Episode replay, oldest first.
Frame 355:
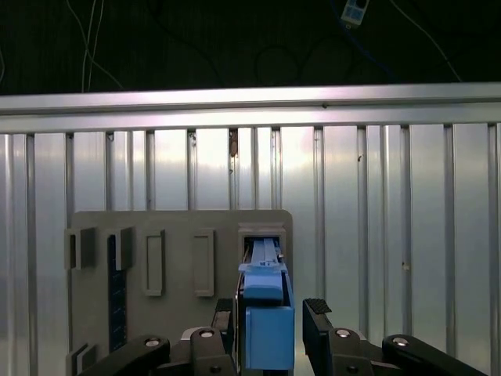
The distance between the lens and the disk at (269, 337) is 131 millimetres.
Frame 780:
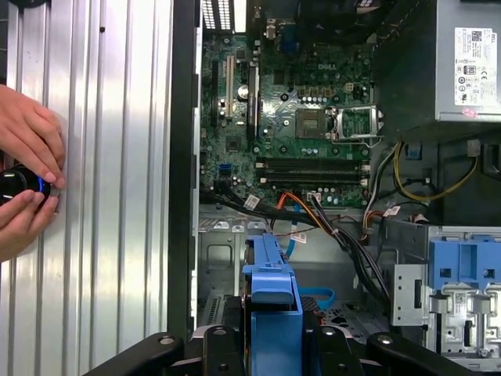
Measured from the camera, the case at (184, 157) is 286 millimetres away.
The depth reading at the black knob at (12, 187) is 404 millimetres.
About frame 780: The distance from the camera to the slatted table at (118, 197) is 460 millimetres.
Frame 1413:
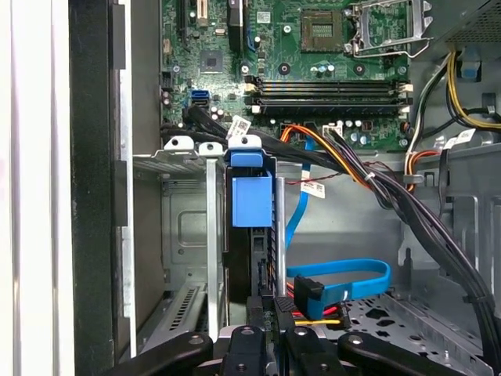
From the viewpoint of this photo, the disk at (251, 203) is 165 millimetres away.
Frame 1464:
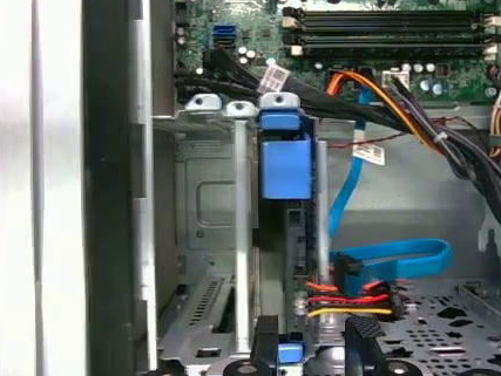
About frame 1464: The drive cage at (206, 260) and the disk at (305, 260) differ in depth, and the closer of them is the disk.
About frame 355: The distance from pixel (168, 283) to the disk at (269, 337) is 176 millimetres.
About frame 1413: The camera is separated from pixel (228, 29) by 249 millimetres.
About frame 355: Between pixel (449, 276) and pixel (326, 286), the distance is 115 millimetres.
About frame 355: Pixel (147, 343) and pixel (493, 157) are 328 millimetres apart.
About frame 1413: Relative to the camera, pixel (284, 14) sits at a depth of 308 millimetres.
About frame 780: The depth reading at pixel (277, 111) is 446 millimetres.
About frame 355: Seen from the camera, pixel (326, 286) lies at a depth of 288 millimetres.
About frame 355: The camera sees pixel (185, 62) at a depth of 1125 millimetres.
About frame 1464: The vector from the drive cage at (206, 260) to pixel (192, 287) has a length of 23 millimetres.
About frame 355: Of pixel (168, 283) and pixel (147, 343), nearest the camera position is pixel (147, 343).
